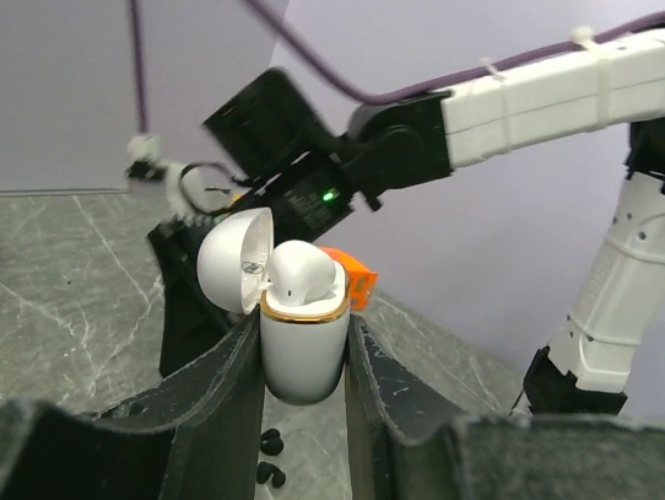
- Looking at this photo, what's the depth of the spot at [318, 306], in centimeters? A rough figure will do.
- That's 12 centimeters.
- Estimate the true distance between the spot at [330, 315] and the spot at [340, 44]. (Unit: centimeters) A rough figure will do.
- Close to 87 centimeters.
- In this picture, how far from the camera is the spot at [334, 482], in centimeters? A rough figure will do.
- 42 centimeters from the camera.
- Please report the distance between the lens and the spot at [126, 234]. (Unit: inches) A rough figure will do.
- It's 28 inches away.
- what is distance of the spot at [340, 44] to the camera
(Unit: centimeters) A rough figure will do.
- About 89 centimeters from the camera.
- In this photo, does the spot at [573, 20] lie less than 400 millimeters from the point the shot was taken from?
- Nope
